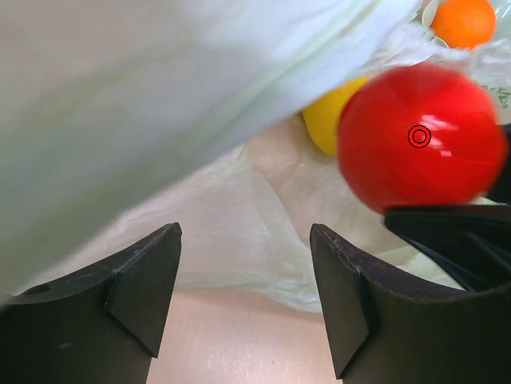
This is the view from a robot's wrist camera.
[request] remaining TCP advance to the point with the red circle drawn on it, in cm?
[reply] 1.8 cm.
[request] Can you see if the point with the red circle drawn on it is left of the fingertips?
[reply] No.
